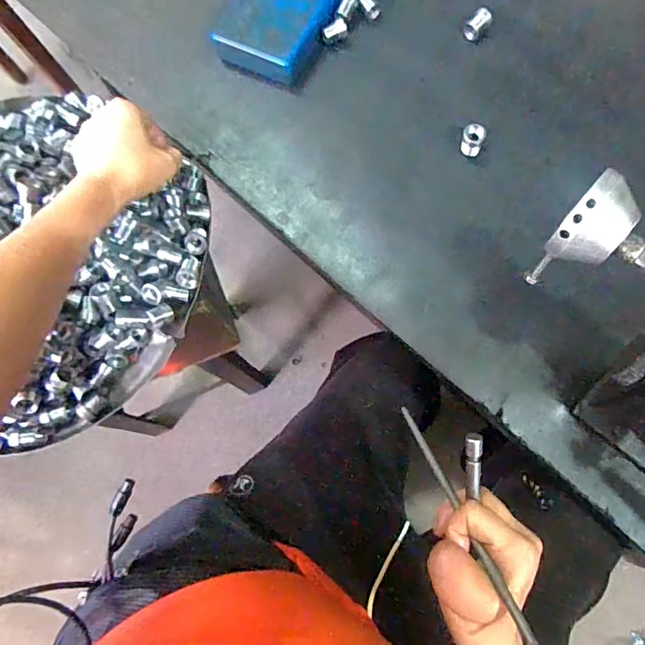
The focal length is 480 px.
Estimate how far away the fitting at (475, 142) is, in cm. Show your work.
Edges: (473, 123), (473, 158)
Actual size ≈ 3.3 cm
Apparent size = 158 − 123 = 35 px
Distance = focal length × actual size / apparent size = 480 × 3.3 / 35 = 45.3 cm
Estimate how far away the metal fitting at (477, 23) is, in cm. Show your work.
Edges: (491, 12), (465, 39)
Actual size ≈ 3.8 cm
Apparent size = √((491 − 465)² + (39 − 12)²) = 37 px
Distance = focal length × actual size / apparent size = 480 × 3.8 / 37 = 49.3 cm
